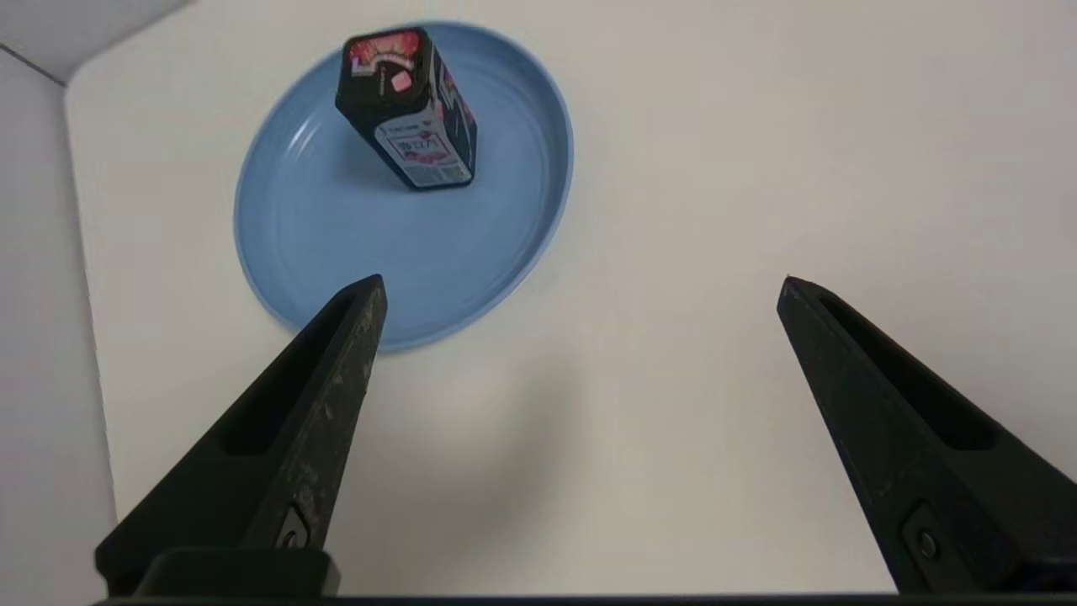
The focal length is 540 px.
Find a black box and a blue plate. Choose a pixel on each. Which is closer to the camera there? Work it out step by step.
Black box: pixel (401, 103), depth ≈ 23.4 cm
Blue plate: pixel (334, 225), depth ≈ 31.8 cm
Compare the depths: 23.4 < 31.8
Closer to the camera: black box
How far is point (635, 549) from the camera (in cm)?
24.3
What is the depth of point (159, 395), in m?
0.322
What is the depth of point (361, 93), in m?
0.236
